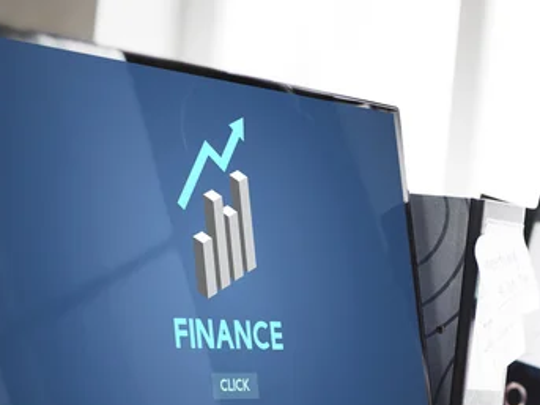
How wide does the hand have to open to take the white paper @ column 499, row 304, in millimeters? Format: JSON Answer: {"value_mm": 56}
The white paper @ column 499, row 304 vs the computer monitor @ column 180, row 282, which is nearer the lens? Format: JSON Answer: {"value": "computer monitor"}
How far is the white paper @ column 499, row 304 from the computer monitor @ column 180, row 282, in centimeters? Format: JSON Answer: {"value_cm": 44.8}
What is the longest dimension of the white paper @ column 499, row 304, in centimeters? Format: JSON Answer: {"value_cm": 16.1}
